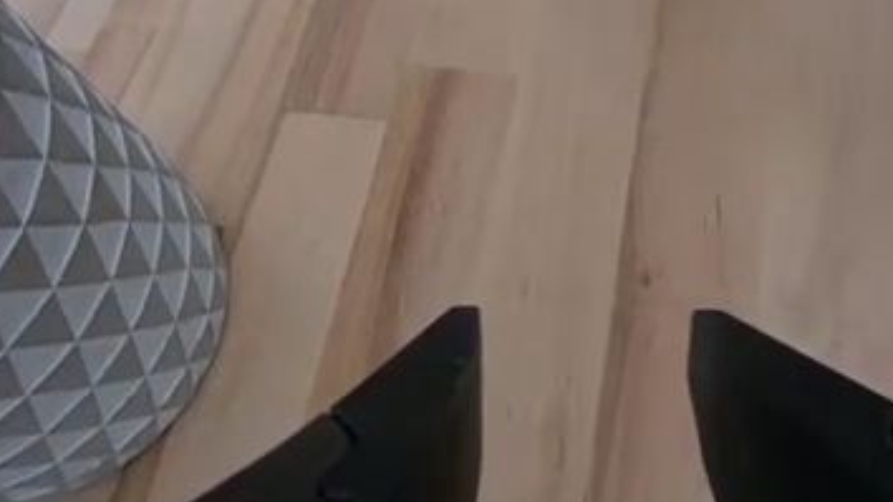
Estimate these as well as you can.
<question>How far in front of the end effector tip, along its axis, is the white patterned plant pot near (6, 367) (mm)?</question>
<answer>The remaining forward travel before the fingers are even with the white patterned plant pot is 72 millimetres.</answer>
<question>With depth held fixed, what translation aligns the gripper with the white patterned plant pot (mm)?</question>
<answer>To face the white patterned plant pot head-on, the hand should translate 131 millimetres left and 45 millimetres down.</answer>
